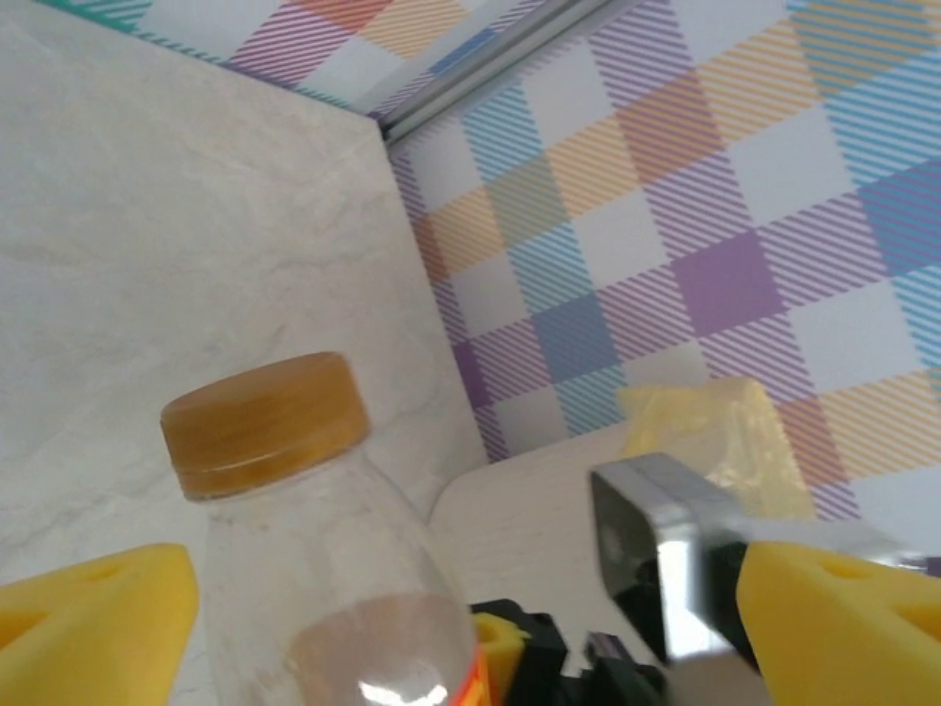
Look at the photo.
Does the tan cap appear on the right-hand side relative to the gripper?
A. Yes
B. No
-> B
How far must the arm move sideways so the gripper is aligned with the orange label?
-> 0.1 in right
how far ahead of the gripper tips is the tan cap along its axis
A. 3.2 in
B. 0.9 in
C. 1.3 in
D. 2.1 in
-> B
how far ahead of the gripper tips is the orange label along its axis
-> 0.6 in
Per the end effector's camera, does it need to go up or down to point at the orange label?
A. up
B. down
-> B
